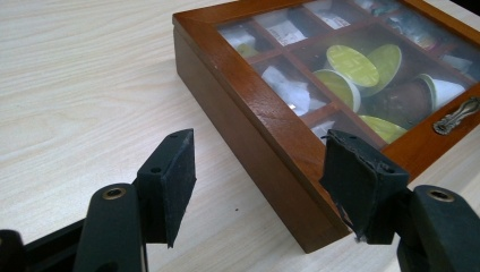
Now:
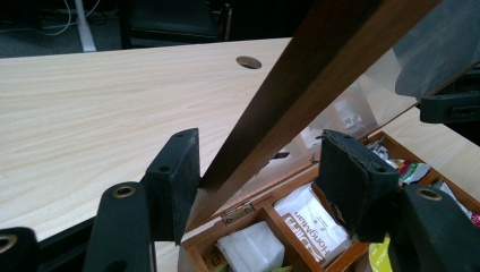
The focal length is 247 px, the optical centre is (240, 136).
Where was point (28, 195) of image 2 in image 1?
[63, 29]
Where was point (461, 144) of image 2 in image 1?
[463, 15]
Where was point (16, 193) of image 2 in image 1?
[54, 27]
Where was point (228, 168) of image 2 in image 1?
on the gripper
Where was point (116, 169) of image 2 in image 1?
[127, 17]
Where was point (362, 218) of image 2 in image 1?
on the gripper
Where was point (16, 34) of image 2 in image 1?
out of view
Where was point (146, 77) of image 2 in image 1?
out of view
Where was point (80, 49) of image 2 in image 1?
out of view
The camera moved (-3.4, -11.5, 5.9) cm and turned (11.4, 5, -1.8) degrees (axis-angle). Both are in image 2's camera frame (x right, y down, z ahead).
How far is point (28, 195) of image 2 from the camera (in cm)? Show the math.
Same point in image 1: (63, 29)
Lens distortion: small
Without the rotation = (63, 29) rotated by (-11.4, -5, 1.8) degrees = (45, 73)
Parallax in y = 73 − 195 = -122 px
Pixels from centre = 73 − 136 = -63 px
Depth = (focal length × move down − pixels from centre × move ahead) / parallax = (247 × (-11.5) − (-63) × 5.9) / (-122) = (-2840.5 − (-371.7)) / (-122) = -2468.8 / (-122) = 20.2 cm
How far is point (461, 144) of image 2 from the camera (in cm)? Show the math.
Same point in image 1: (463, 15)
Lens distortion: small
Without the rotation = (463, 15) rotated by (-11.4, -5, 1.8) degrees = (416, 83)
Parallax in y = 83 − 144 = -61 px
Pixels from centre = 83 − 136 = -53 px
Depth = (focal length × move down − pixels from centre × move ahead) / parallax = (247 × (-11.5) − (-53) × 5.9) / (-61) = (-2840.5 − (-312.7)) / (-61) = -2527.8 / (-61) = 41.4 cm
